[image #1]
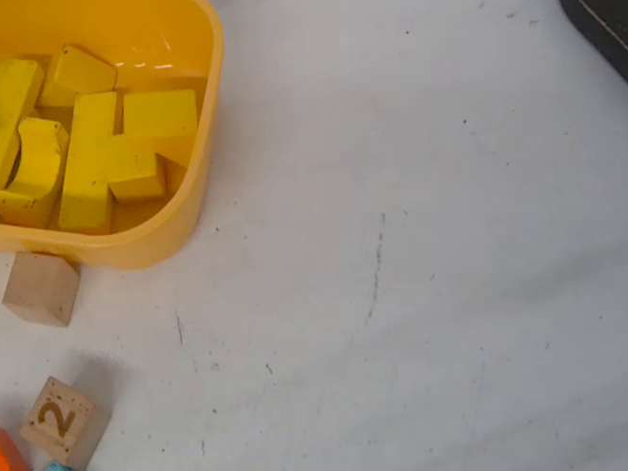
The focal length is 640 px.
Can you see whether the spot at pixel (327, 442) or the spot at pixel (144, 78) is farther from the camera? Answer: The spot at pixel (144, 78).
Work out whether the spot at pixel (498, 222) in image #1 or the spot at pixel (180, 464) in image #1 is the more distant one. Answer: The spot at pixel (498, 222) in image #1.
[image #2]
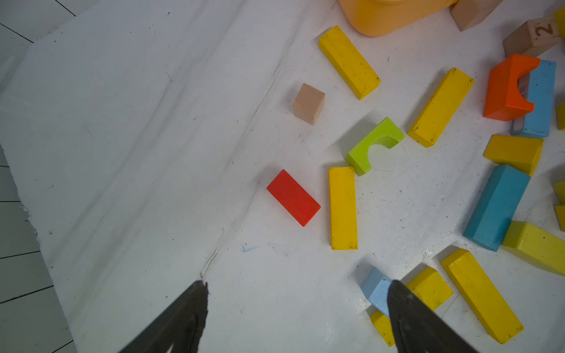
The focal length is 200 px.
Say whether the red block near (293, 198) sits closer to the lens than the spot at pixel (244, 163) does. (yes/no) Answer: Yes.
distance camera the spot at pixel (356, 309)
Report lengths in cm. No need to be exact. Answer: 23cm.
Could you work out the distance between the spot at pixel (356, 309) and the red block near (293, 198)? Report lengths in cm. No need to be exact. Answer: 15cm.
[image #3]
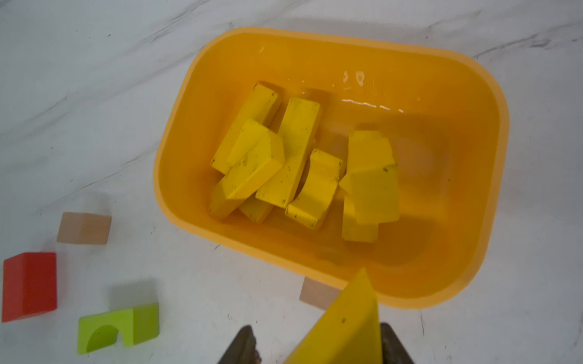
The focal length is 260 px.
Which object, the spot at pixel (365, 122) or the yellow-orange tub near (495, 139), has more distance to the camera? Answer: The spot at pixel (365, 122).
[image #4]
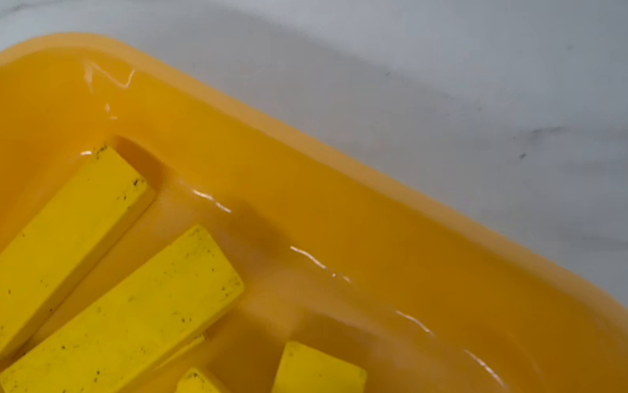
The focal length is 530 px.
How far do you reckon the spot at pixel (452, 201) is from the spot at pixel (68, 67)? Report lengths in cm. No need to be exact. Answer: 16cm.
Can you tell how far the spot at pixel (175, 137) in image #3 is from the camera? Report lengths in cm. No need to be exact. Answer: 24cm.
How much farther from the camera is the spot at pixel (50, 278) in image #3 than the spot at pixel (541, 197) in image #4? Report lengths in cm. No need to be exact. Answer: 7cm.
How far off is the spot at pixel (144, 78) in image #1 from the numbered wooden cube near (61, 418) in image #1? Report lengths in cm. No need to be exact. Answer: 22cm.
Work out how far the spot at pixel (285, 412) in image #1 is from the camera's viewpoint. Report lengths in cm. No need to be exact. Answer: 34cm.
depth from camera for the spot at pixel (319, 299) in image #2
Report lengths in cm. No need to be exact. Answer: 24cm.
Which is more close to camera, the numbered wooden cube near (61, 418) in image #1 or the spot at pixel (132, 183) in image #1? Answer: The numbered wooden cube near (61, 418) in image #1.
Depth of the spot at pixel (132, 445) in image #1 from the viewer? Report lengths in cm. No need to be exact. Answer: 33cm.
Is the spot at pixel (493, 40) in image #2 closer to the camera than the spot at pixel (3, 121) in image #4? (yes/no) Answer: No.
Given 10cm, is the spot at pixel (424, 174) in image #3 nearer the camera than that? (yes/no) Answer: No.
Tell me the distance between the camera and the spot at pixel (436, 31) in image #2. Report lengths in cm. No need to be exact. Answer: 26cm.
